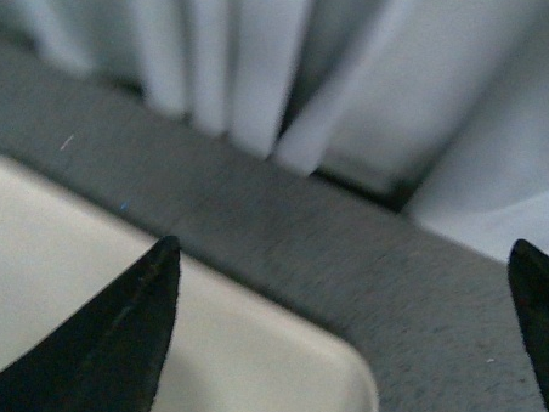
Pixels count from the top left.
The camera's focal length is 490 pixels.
**how much left or right till im lined up with the plate seen at x=282, y=371
Measure in cm. No need to be exact. Number only. Positive means right.**
-2

**Self-check: in my camera frame, up or down to aim at the plate seen at x=282, y=371?**
down

**What's the remaining forward stroke to the plate seen at x=282, y=371? Measure in cm. No need to be exact. Number only.**
9

